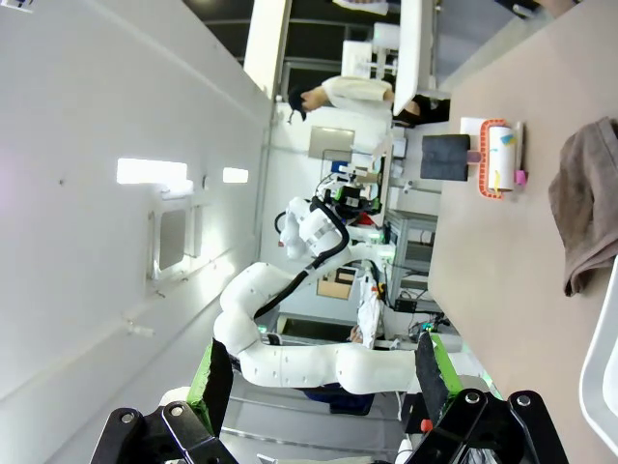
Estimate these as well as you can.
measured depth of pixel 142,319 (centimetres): 250.7
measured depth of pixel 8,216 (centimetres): 120.3
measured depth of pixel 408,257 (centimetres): 229.2
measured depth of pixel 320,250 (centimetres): 100.4
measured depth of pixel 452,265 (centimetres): 81.8
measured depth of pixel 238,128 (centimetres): 415.7
